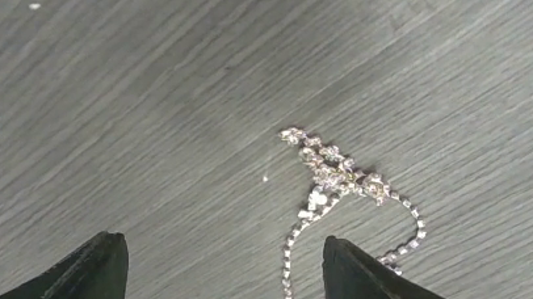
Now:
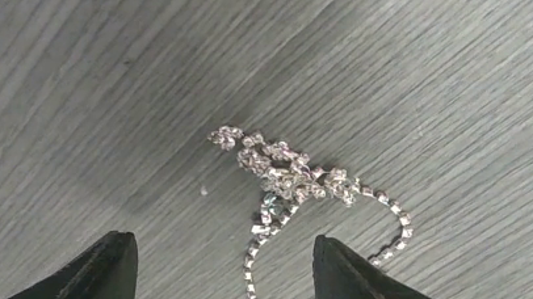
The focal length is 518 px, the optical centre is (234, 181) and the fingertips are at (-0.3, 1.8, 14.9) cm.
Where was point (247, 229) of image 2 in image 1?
[293, 214]
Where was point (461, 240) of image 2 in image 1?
[463, 247]
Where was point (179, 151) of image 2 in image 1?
[253, 142]
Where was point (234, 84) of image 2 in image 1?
[306, 96]
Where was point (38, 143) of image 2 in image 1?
[143, 121]
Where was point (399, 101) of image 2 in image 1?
[430, 127]
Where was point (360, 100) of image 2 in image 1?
[399, 122]
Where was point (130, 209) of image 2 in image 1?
[204, 184]
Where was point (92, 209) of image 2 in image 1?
[173, 180]
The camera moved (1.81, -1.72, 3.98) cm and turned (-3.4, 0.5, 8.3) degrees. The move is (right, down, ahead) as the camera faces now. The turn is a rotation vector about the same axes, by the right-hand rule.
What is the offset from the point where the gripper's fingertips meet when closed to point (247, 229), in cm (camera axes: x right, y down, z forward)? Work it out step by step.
In image 1: (293, 214)
Lens distortion: small
With the camera's turn undone = (293, 214) rotated by (3.4, -0.5, -8.3) degrees = (290, 175)
Disparity in y = 175 - 229 = -54 px
Pixels from centre = 175 - 181 = -6 px
Depth = (focal length · move down - pixels from centre · move ahead) / disparity = (518 · (-1.72) - (-6) · 3.98) / (-54) = (-890.96 - (-23.88)) / (-54) = -867.08 / (-54) = 16.1 cm
Right of the camera = (x - centre x) · depth / focal length = (247 - 234) · 16.1 / 518 = 0.4 cm
Down from the camera = (y - centre y) · depth / focal length = (229 - 181) · 16.1 / 518 = 1.5 cm
From the fingertips = (right, down, depth) - fingertips = (0.4, 1.5, 16.1) - (-0.3, 1.8, 14.9) = (0.7, -0.3, 1.2) cm
Is that point where the fingertips would close? maybe
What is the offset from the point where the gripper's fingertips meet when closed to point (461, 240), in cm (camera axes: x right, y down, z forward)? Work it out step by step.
In image 1: (463, 247)
Lens distortion: small
With the camera's turn undone = (463, 247) rotated by (3.4, -0.5, -8.3) degrees = (462, 183)
Disparity in y = 183 - 240 = -57 px
Pixels from centre = 183 - 181 = 2 px
Depth = (focal length · move down - pixels from centre · move ahead) / disparity = (518 · (-1.72) - 2 · 3.98) / (-57) = (-890.96 - 7.96) / (-57) = -898.92 / (-57) = 15.8 cm
Right of the camera = (x - centre x) · depth / focal length = (461 - 234) · 15.8 / 518 = 6.9 cm
Down from the camera = (y - centre y) · depth / focal length = (240 - 181) · 15.8 / 518 = 1.8 cm
From the fingertips = (right, down, depth) - fingertips = (6.9, 1.8, 15.8) - (-0.3, 1.8, 14.9) = (7.2, 0.0, 0.9) cm
Is that point where the fingertips would close? no
